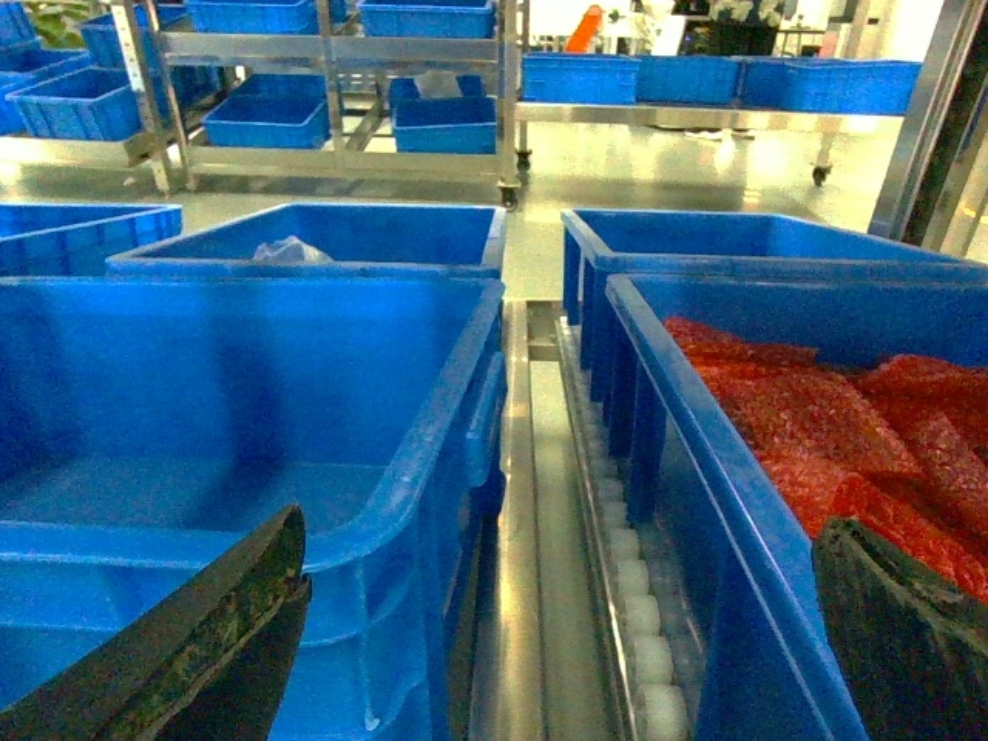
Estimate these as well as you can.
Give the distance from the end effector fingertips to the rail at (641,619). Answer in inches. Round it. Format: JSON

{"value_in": 13}

